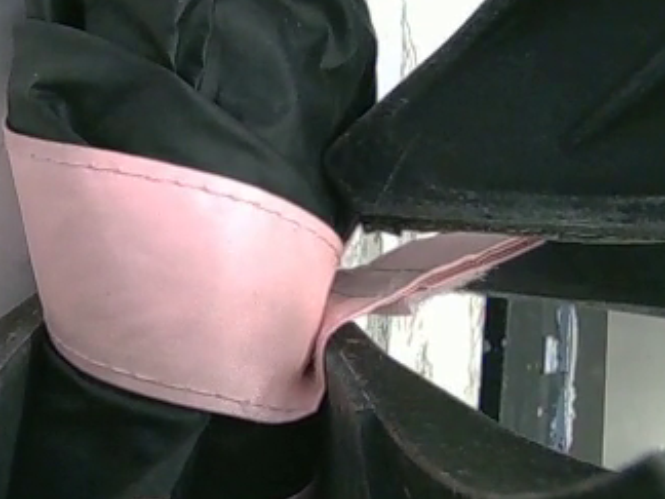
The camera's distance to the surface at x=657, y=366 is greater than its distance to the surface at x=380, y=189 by 411 mm.
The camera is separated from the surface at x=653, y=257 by 158 mm.
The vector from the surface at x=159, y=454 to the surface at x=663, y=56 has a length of 82 mm.
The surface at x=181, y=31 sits 106 mm from the camera.
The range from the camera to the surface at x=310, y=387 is 119 mm.
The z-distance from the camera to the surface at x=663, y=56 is 105 mm.
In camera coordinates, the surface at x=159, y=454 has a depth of 107 mm.
